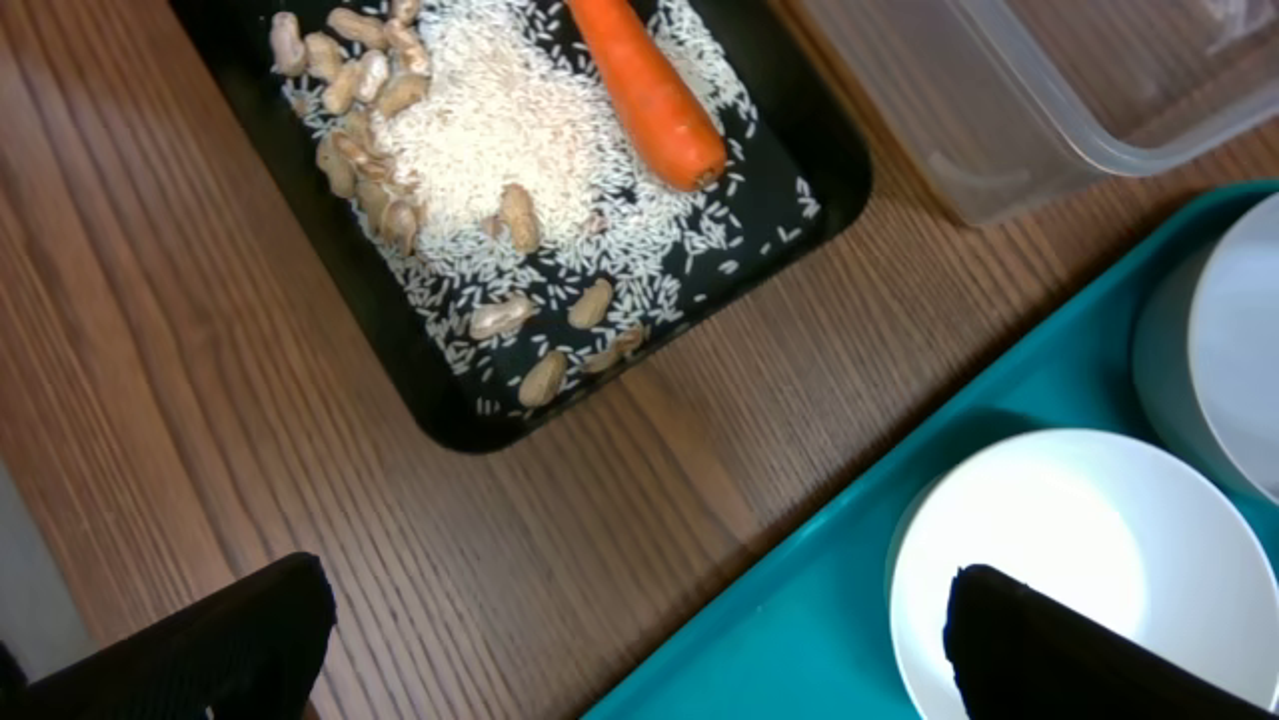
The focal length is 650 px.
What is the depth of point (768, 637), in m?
0.253
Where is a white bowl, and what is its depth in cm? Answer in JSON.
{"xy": [1072, 509], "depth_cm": 21.9}
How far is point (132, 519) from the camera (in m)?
0.274
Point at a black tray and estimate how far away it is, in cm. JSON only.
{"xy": [806, 129], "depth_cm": 25.2}
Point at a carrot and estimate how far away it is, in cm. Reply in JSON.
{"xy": [664, 117], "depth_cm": 24.2}
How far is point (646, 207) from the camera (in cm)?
26.8
